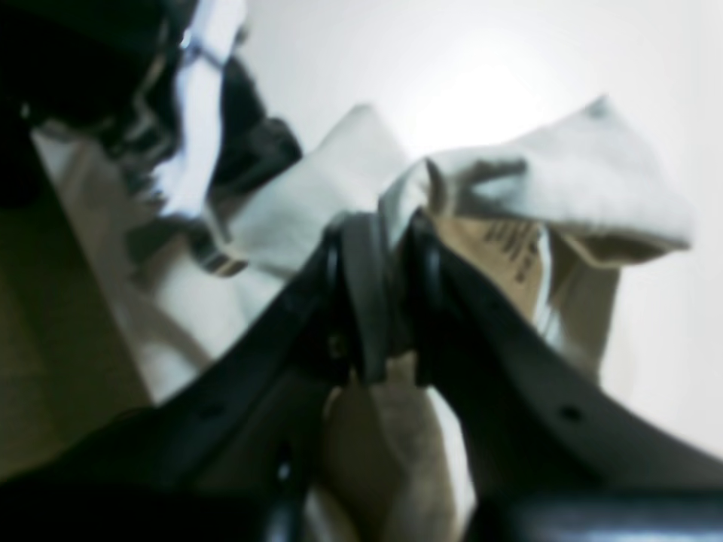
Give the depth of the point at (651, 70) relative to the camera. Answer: It's roughly 25.2 cm from the lens.
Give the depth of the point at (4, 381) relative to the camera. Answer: It's roughly 92.2 cm from the lens.
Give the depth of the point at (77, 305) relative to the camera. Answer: It's roughly 94.5 cm from the lens.
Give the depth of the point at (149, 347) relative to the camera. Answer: It's roughly 22.4 cm from the lens.
